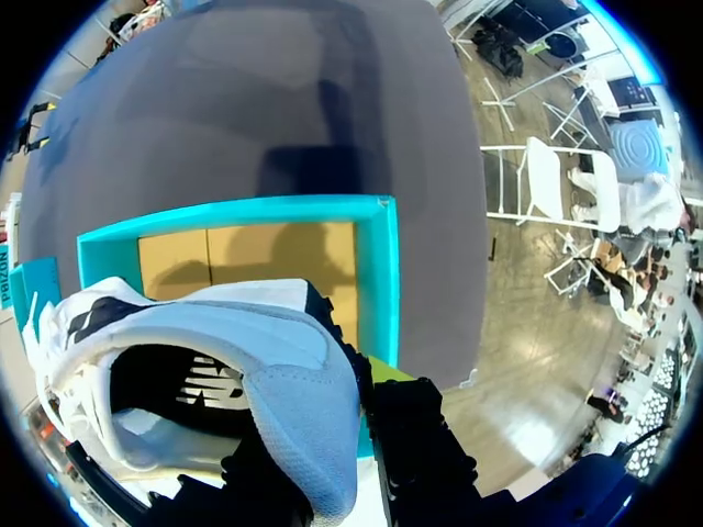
Prompt: Looking at this photo, what's the depth of the spot at (425,243)?
1) 689 millimetres
2) 340 millimetres
3) 2834 millimetres
4) 1398 millimetres
Response: 2

Prompt: How far from the camera would you say the spot at (379,93) is?
1) 426 millimetres
2) 206 millimetres
3) 296 millimetres
4) 613 millimetres
Response: 3

Prompt: how far away is the spot at (390,326) from the camera in this shot
1) 376 millimetres
2) 195 millimetres
Response: 2

Prompt: the camera and the spot at (212,187) less than 500 millimetres apart?
1) Yes
2) No
Response: 1

Prompt: Depth of the spot at (323,85) from the viewer?
1) 104 millimetres
2) 171 millimetres
3) 281 millimetres
4) 63 millimetres
Response: 3

Prompt: If I'm looking through this camera, how far away is the spot at (156,245)?
1) 558 millimetres
2) 1167 millimetres
3) 267 millimetres
4) 2437 millimetres
Response: 3

Prompt: What's the distance to the spot at (199,261) from the camera position?
1) 473 millimetres
2) 170 millimetres
3) 790 millimetres
4) 283 millimetres
Response: 4

